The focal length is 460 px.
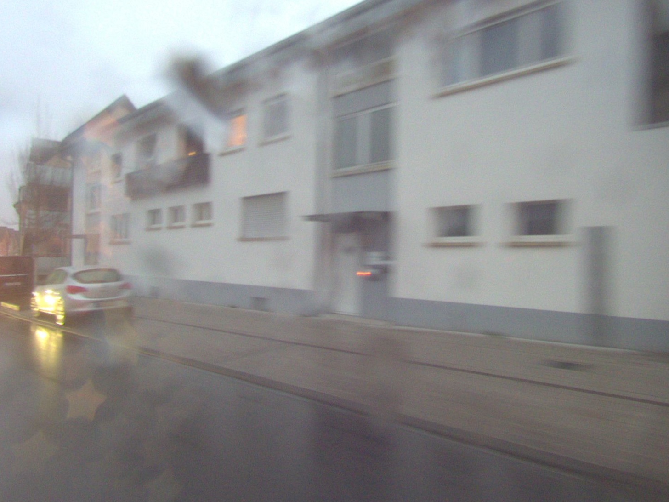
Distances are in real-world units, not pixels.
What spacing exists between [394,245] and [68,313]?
8.13 m

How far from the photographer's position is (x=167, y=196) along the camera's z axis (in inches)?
678

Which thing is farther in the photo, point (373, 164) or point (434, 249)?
point (373, 164)

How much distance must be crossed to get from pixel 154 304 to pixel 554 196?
1298 cm

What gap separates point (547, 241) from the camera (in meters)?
8.28

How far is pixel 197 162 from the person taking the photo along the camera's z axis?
15.2 metres

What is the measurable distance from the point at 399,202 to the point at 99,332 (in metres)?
7.80

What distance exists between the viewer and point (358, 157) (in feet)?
36.7

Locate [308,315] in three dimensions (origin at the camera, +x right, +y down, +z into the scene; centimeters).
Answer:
(-68, 164, 1194)

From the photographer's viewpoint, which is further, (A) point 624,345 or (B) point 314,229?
(B) point 314,229

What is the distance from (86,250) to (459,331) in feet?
67.9

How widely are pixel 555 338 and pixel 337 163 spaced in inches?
255

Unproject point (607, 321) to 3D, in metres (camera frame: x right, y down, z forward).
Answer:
(4.38, 1.11, 7.62)

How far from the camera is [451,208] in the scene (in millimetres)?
9640

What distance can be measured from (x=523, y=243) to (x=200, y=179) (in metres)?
10.8

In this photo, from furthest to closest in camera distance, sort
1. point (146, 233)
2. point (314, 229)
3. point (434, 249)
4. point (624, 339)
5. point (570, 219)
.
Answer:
point (146, 233), point (314, 229), point (434, 249), point (570, 219), point (624, 339)

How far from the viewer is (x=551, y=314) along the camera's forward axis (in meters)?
8.23

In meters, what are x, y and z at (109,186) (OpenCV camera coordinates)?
(-10.54, -2.94, 20.96)

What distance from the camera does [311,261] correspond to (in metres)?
12.1

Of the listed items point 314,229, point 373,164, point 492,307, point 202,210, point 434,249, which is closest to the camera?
point 492,307

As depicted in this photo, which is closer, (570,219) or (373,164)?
(570,219)

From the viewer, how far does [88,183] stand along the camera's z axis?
2299cm

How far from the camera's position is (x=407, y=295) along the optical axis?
33.3ft
